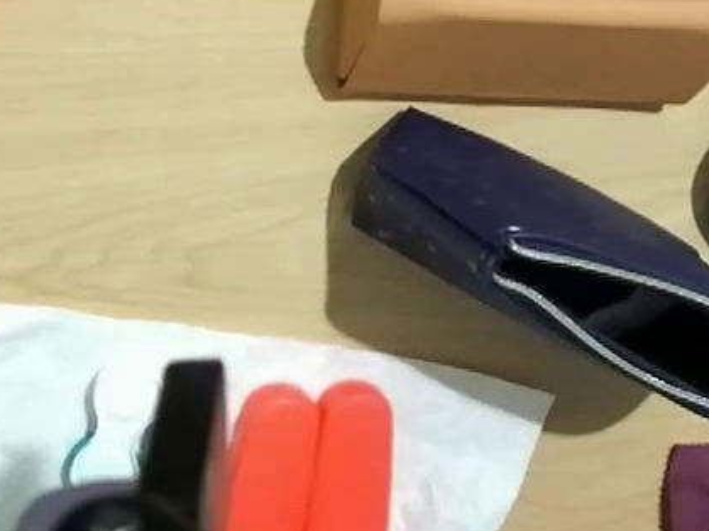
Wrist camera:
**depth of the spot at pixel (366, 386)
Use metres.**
The depth is 0.569 m.

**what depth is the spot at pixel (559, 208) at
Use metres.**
Roughly 0.488 m.

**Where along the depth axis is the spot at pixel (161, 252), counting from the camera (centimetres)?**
53.3 cm from the camera.

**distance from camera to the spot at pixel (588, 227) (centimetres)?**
Approximately 48.0 cm.

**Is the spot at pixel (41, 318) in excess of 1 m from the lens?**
No.

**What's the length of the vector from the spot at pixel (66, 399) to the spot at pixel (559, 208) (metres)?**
~0.227 m

